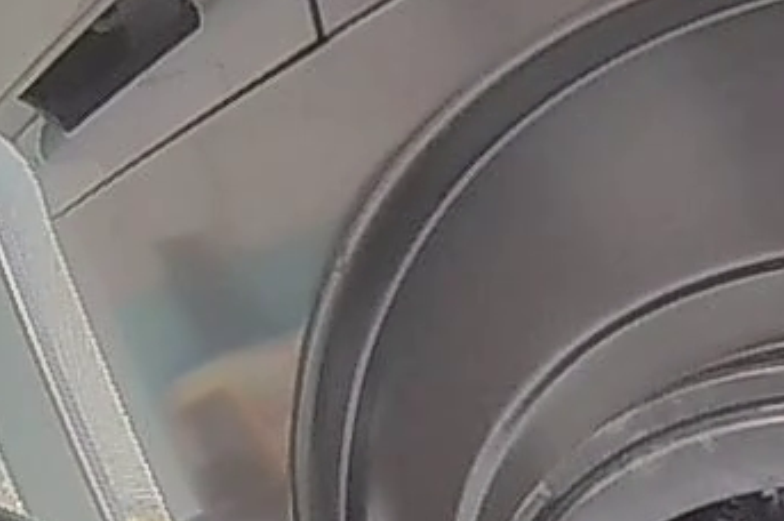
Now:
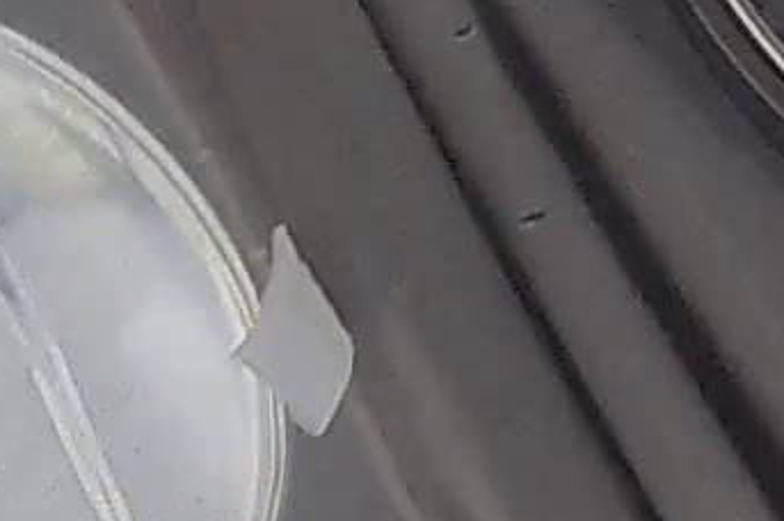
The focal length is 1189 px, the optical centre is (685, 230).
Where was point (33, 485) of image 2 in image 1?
out of view
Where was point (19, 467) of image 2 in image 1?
out of view
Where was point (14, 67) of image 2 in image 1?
out of view
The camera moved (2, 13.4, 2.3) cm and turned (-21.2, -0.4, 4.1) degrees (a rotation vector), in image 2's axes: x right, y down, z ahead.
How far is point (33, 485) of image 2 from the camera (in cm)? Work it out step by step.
Same point in image 1: out of view, so can't triangulate
Estimated depth ≈ 36.4 cm
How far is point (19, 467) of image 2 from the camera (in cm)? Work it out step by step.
Same point in image 1: out of view, so can't triangulate
Estimated depth ≈ 36.1 cm
